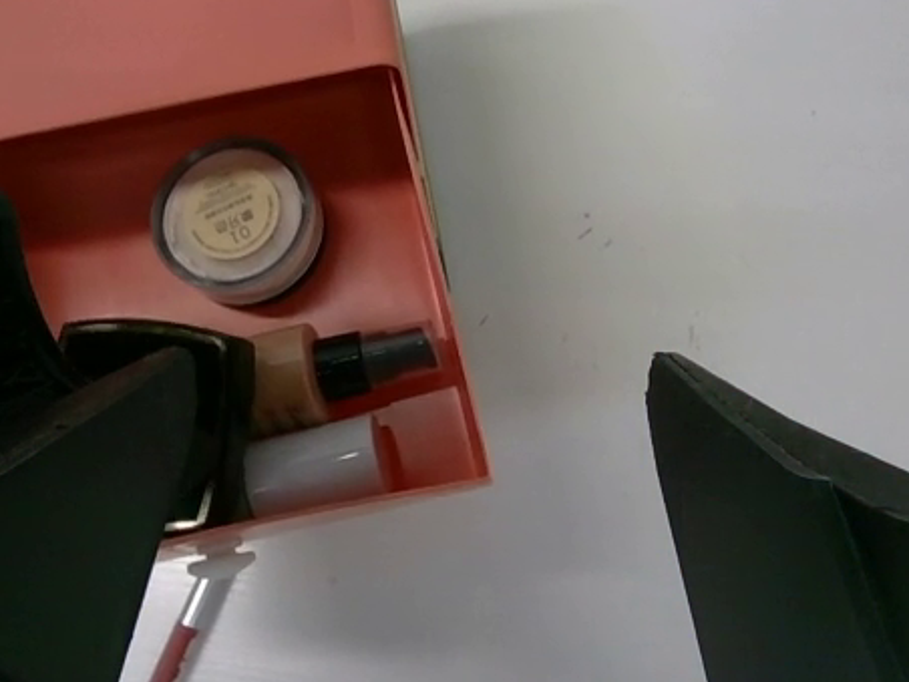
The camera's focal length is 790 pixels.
Operator: Which image direction, right or left, takes a centred tool away from the round powder jar?
Robot: right
Operator: Taking the gripper as zero, is the round powder jar's sideways error toward the camera's right or left?
Robot: left
